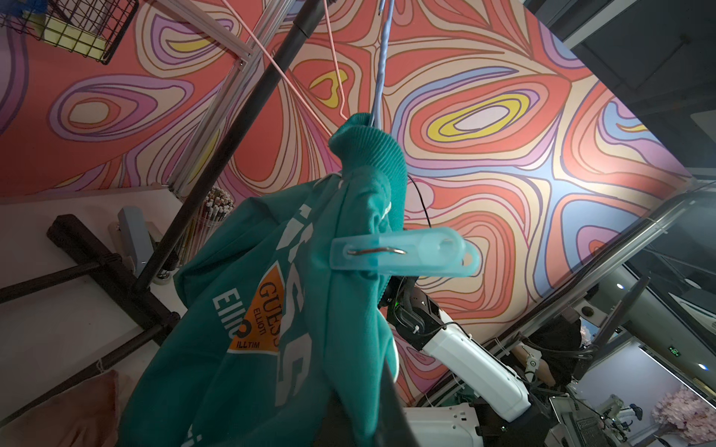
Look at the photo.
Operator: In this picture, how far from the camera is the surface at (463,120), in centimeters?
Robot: It's roughly 62.7 cm from the lens.
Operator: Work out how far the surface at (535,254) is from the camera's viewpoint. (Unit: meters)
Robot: That's 0.659 m.
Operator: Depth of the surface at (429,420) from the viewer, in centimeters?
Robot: 44.0 cm or so.
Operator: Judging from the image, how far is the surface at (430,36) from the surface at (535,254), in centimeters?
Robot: I get 58.4 cm.
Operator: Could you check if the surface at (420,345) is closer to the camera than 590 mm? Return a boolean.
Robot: True
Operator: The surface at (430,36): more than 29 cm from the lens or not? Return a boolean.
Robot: True
